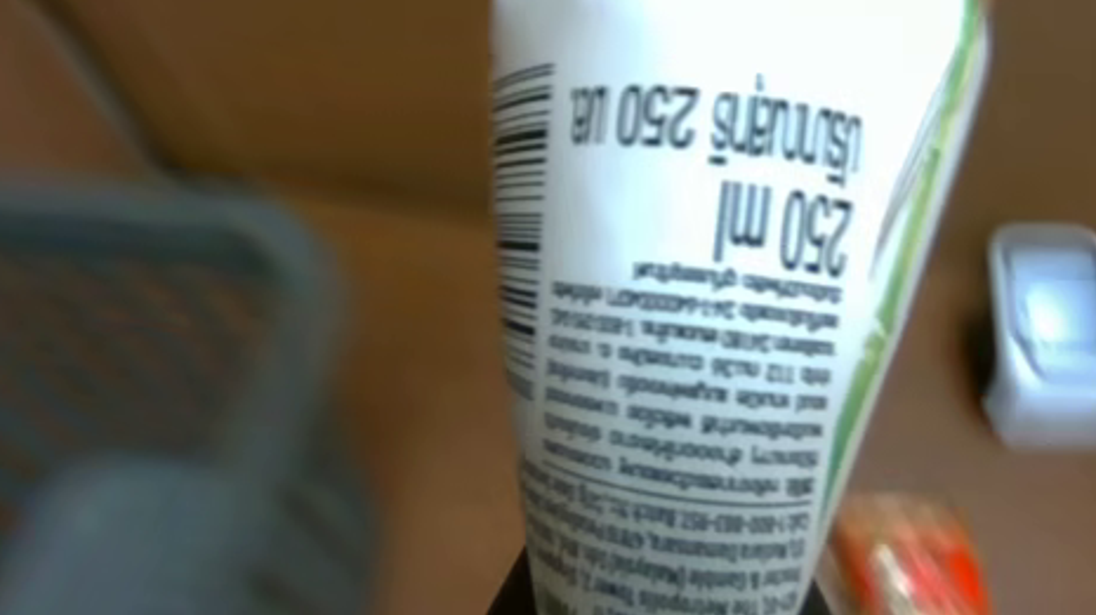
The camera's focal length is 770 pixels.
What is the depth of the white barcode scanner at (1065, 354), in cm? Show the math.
Physical size ≈ 16.6 cm
Edge pixels: (1065, 225), (1065, 446)
Apparent size = 446 - 225 = 221 px
Depth = focal length * physical size / apparent size = 770 * 16.6 / 221 = 57.8 cm
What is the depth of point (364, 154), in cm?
67.7
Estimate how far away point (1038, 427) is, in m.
0.549
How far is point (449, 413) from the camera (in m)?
0.585
